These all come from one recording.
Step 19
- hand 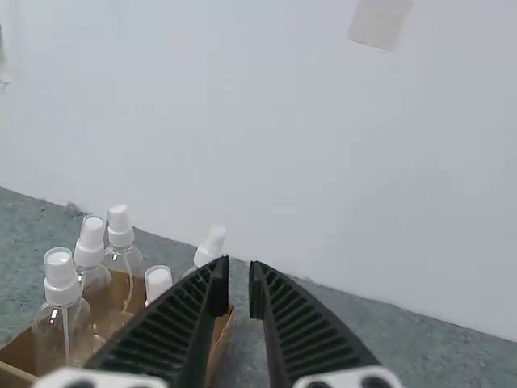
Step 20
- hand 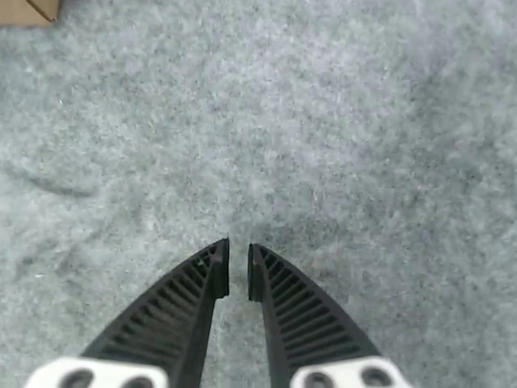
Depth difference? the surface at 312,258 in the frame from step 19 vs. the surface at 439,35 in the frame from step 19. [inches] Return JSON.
{"estimate_in": 5.0}
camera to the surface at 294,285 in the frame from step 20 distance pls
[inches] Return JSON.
{"estimate_in": 4.3}
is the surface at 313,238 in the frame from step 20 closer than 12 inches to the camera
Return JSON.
{"estimate": true}
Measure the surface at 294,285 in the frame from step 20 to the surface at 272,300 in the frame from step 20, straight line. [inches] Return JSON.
{"estimate_in": 0.4}
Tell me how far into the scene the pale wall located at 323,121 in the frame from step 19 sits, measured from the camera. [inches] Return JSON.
{"estimate_in": 20.2}
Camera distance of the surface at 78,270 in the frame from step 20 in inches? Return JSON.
{"estimate_in": 6.1}
